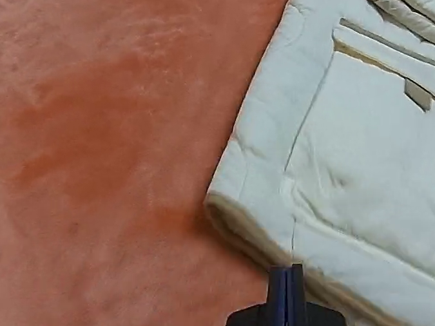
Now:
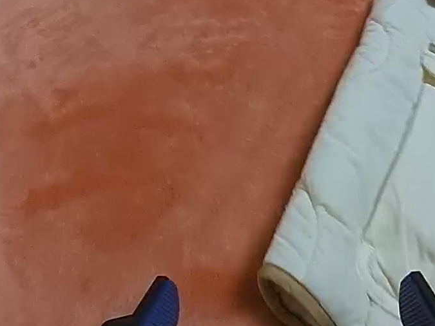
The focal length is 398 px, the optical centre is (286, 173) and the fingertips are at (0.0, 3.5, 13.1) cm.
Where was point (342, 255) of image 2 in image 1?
[268, 185]
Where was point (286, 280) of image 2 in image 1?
[224, 205]
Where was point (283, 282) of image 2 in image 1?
[223, 206]
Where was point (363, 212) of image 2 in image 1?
[283, 153]
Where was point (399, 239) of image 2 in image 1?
[314, 171]
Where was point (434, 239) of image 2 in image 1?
[343, 170]
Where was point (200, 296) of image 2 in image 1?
[163, 229]
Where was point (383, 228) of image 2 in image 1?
[300, 164]
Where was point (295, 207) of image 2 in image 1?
[228, 152]
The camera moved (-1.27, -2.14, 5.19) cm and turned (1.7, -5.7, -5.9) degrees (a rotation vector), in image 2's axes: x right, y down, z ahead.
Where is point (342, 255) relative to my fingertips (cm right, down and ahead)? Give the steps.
Match in image 1: (268, 185)
Lens distortion: small
With the camera's turn undone = (268, 185) rotated by (-1.7, 5.7, 5.9) degrees = (306, 197)
Shift in y = 197 - 255 = -58 px
Pixels from centre = 197 - 173 = 24 px
Depth = (focal length * move down - pixels from centre * move ahead) / shift = (398 * (-2.14) - 24 * 5.19) / (-58) = (-851.72 - 124.56) / (-58) = -976.28 / (-58) = 16.8 cm
Right of the camera = (x - centre x) * depth / focal length = (342 - 286) * 16.8 / 398 = 2.4 cm
Down from the camera = (y - centre y) * depth / focal length = (255 - 173) * 16.8 / 398 = 3.5 cm
From the fingertips = (right, down, depth) - fingertips = (2.4, 3.5, 16.8) - (0.0, 3.5, 13.1) = (2.4, 0.0, 3.7) cm
Between the fingers? no
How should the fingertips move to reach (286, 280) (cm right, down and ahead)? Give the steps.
Match in image 1: (224, 205)
Lens distortion: small
With the camera's turn undone = (224, 205) rotated by (-1.7, 5.7, 5.9) degrees = (260, 212)
Shift in y = 212 - 280 = -68 px
Pixels from centre = 212 - 173 = 39 px
Depth = (focal length * move down - pixels from centre * move ahead) / shift = (398 * (-2.14) - 39 * 5.19) / (-68) = (-851.72 - 202.41) / (-68) = -1054.13 / (-68) = 15.5 cm
Right of the camera = (x - centre x) * depth / focal length = (286 - 286) * 15.5 / 398 = 0.0 cm
Down from the camera = (y - centre y) * depth / focal length = (280 - 173) * 15.5 / 398 = 4.2 cm
From the fingertips = (right, down, depth) - fingertips = (0.0, 4.2, 15.5) - (0.0, 3.5, 13.1) = (0.0, 0.7, 2.4) cm
Between the fingers? no
